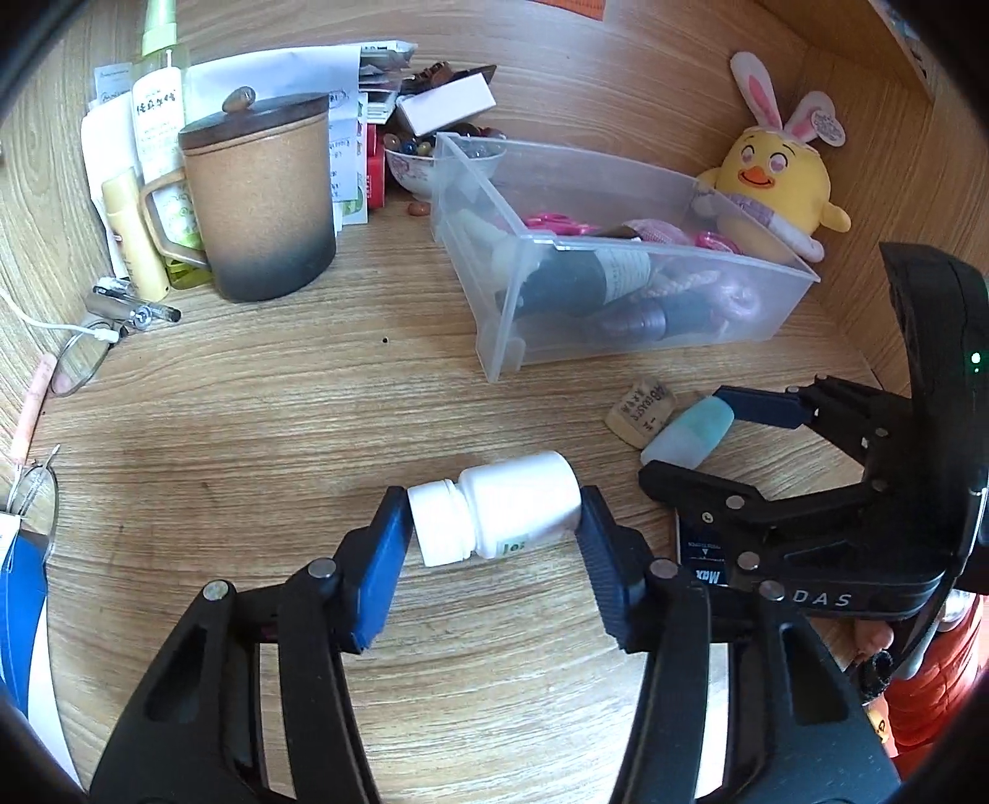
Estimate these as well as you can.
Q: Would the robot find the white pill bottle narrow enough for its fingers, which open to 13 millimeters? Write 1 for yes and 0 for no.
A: 0
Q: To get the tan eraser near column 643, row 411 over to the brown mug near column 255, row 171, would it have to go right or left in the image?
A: Left.
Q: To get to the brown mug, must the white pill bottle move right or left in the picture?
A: Left.
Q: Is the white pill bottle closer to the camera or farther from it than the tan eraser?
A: Closer.
